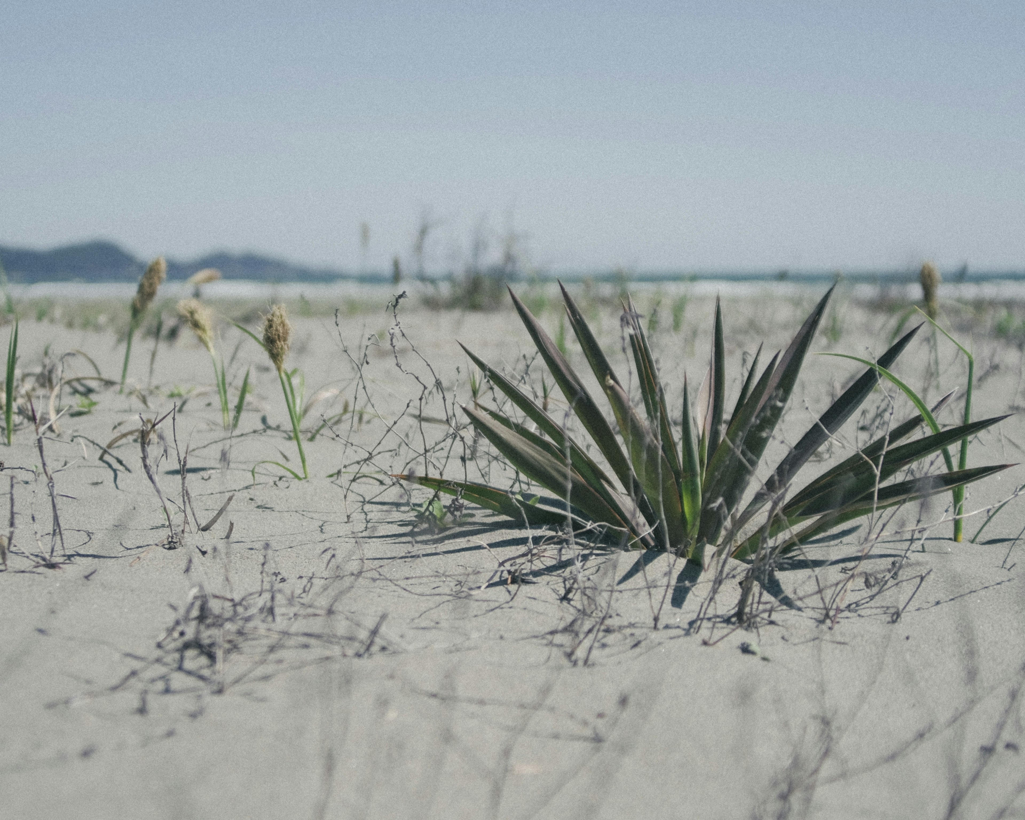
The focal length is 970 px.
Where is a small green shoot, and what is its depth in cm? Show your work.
Location: (241, 402)
Edge pixels: (233, 432), (248, 368)
Apparent size = sqrt((248 - 233)**2 + (432 - 368)**2) = 66 px
Physical size ~ 6.0 cm
Depth = focal length * physical size / apparent size = 970 * 6.0 / 66 = 88.2 cm
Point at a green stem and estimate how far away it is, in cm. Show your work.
Location: (962, 454)
Edge pixels: (956, 540), (971, 356)
Apparent size = sqrt((971 - 956)**2 + (540 - 356)**2) = 185 px
Physical size ~ 13.9 cm
Depth = focal length * physical size / apparent size = 970 * 13.9 / 185 = 72.9 cm
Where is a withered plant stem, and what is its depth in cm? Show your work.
Location: (49, 481)
Edge pixels: (31, 397), (62, 552)
Apparent size = sqrt((62 - 31)**2 + (552 - 397)**2) = 158 px
Physical size ~ 10.6 cm
Depth = focal length * physical size / apparent size = 970 * 10.6 / 158 = 65.1 cm
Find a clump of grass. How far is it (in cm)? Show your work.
Location: (702, 452)
Edge pixels: (399, 477), (1005, 464)
Apparent size = sqrt((1005 - 399)**2 + (477 - 464)**2) = 606 px
Physical size ~ 42.1 cm
Depth = focal length * physical size / apparent size = 970 * 42.1 / 606 = 67.4 cm
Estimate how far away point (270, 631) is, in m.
0.527
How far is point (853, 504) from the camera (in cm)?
65.5
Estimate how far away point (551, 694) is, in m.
0.511
